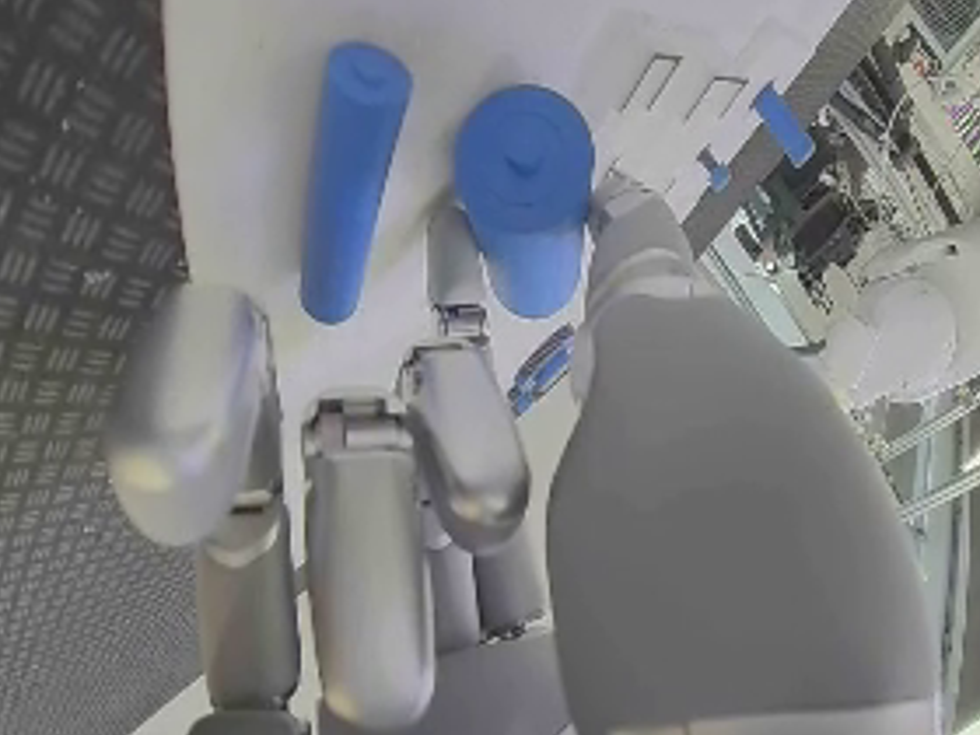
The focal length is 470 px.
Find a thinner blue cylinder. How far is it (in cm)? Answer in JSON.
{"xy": [351, 173], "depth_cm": 6.9}
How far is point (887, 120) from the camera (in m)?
0.639
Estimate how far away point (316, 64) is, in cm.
6.7
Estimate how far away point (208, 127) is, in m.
0.059
